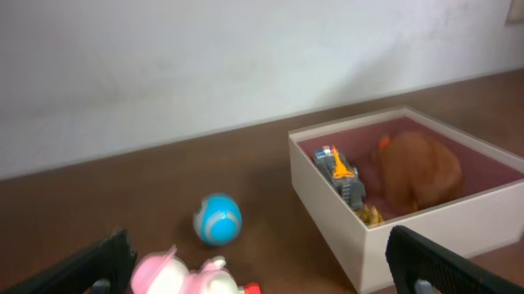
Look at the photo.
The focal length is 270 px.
1. Estimate how far the blue ball sits to the left or right of the gripper tips. (Unit: cm) No need to be exact. Number only. Use signs: + is right.
-5
2. Measure how far the brown plush is from the gripper's fingertips. (Unit: cm) No need to be exact. Number only.
29
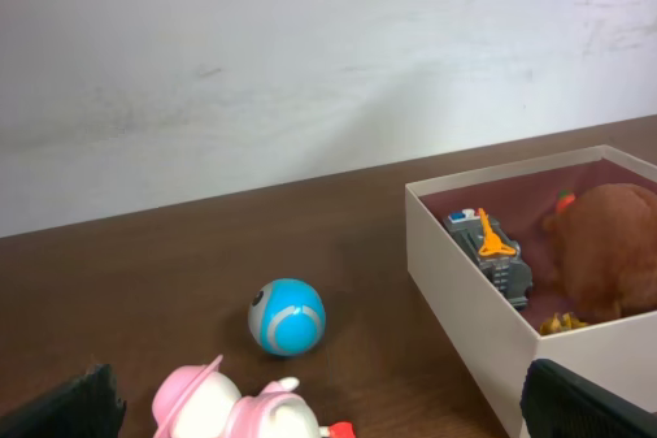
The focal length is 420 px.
3. Estimate how far the brown plush near column 629, row 248 sits to the left or right of the gripper tips. (Unit: cm) No need to be exact. Number only. Count right as positive.
21
4. Measure how far the blue ball is from the gripper's fingertips. (Unit: cm) No need to be exact. Number only.
21
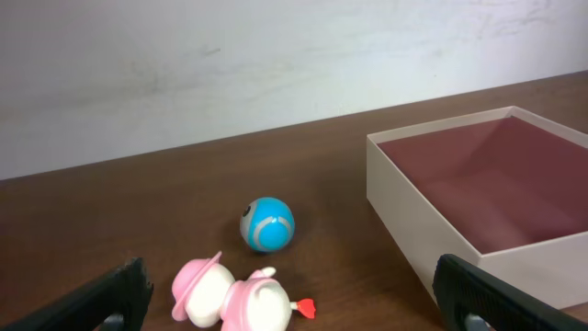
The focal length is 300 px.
5. Estimate how far the blue ball sits to the left or right of the gripper tips. (Unit: cm) No need to be exact. Number only. Positive means right.
-3
